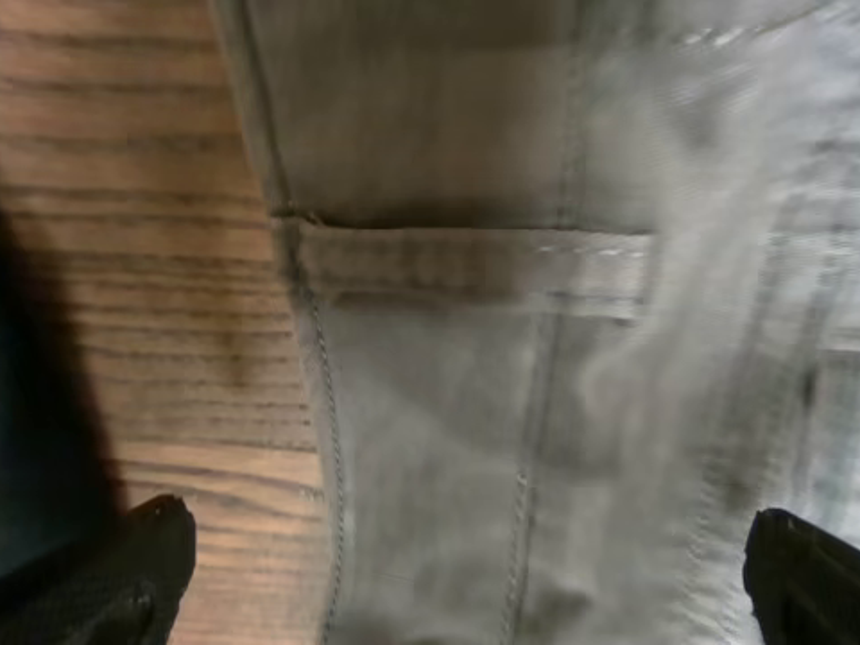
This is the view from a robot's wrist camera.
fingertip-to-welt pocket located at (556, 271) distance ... 4.6cm
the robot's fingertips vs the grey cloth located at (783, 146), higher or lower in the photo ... lower
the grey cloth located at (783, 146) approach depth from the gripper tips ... 2.7cm
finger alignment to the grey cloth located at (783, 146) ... right: 5.1cm, up: 5.7cm
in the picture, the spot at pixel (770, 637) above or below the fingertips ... below
